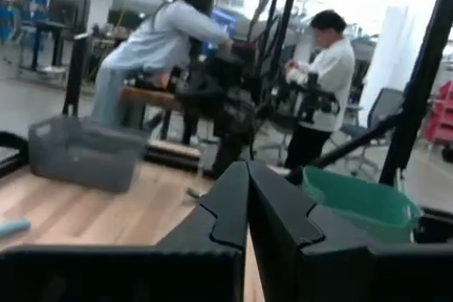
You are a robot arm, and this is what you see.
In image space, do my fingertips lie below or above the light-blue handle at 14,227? Above.
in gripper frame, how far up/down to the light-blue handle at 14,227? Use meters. 0.221 m down.
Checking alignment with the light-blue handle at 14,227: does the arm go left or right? Left.
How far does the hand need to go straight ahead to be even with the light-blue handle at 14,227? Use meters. 0.258 m.
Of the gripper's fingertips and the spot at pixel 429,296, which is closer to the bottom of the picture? The spot at pixel 429,296.
